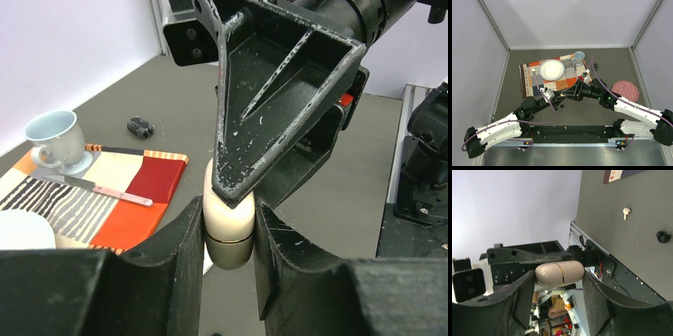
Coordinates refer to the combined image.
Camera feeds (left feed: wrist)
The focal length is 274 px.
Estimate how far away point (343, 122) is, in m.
0.156
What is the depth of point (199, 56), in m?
0.225
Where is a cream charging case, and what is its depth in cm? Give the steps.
Position in the image: (227, 217)
Endpoints: (203, 214), (254, 214)
Span in pixels = 254 − 203 = 51 px
Real span ≈ 2.1 cm
Distance from the camera = focal length × real span ÷ span in pixels = 274 × 2.1 ÷ 51 = 11.3 cm
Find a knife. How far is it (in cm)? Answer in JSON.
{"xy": [105, 190], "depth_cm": 46.5}
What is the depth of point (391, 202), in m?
0.422
